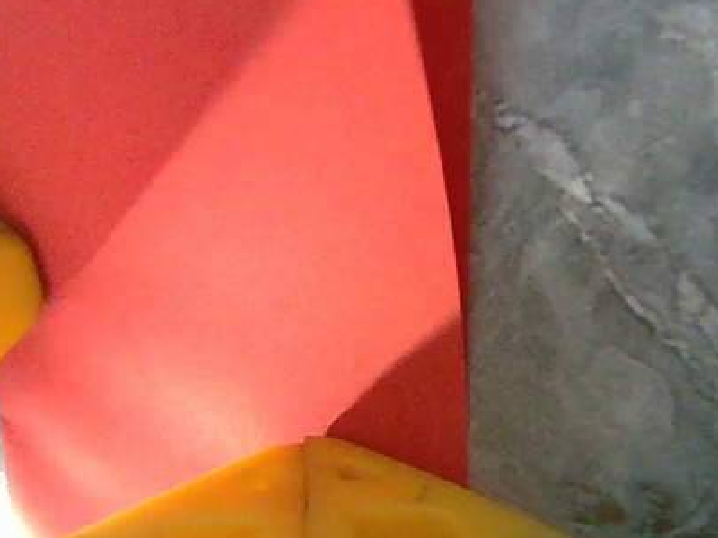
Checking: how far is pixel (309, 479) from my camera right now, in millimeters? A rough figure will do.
80 mm.
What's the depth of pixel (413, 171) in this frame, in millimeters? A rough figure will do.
71 mm.
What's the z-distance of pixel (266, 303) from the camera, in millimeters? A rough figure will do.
88 mm.
